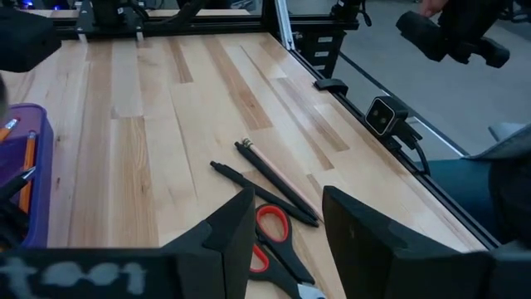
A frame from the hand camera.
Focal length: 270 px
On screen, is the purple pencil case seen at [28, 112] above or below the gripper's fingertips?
Above

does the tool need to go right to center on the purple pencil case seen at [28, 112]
No

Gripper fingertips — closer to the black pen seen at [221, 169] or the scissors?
scissors

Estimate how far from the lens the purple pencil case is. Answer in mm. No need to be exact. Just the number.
315

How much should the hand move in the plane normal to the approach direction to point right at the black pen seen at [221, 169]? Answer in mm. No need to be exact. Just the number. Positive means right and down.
(-65, 72)

